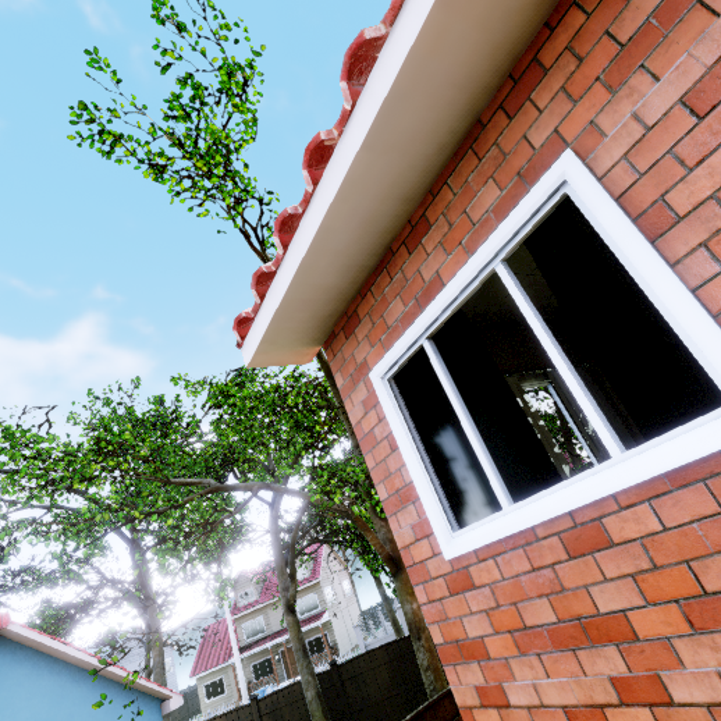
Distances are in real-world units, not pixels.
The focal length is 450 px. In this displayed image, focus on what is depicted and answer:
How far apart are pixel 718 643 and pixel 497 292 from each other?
11.3 ft

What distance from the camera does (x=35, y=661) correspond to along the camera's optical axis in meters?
11.2

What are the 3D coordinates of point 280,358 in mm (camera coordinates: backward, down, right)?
(-3976, -21, -697)

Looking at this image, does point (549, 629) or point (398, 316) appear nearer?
point (549, 629)

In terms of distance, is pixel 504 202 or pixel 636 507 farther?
pixel 504 202

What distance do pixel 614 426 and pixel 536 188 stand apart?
13.7 feet

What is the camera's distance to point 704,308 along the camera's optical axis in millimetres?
1609

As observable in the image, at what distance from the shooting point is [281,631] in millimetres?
36686

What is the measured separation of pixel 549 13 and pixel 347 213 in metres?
1.40

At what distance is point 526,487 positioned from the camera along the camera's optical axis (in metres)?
2.51

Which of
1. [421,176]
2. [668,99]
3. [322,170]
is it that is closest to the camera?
[668,99]

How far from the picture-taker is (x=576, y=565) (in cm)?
211

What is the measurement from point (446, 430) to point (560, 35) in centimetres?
226

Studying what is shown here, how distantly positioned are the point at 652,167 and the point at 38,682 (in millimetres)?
15339

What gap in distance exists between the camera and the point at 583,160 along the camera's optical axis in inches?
77.2

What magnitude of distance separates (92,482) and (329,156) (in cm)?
1055

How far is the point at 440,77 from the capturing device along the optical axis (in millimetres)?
2145

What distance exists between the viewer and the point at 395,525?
329cm

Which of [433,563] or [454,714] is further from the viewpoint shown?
[454,714]

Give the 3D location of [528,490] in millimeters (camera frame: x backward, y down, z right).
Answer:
(-2501, 741, 962)

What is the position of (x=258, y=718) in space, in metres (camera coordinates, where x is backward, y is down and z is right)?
(-17.06, 13.41, -3.79)

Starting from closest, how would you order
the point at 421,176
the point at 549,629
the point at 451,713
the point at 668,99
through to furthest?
the point at 668,99 → the point at 549,629 → the point at 421,176 → the point at 451,713

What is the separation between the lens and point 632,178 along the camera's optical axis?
1.80 meters
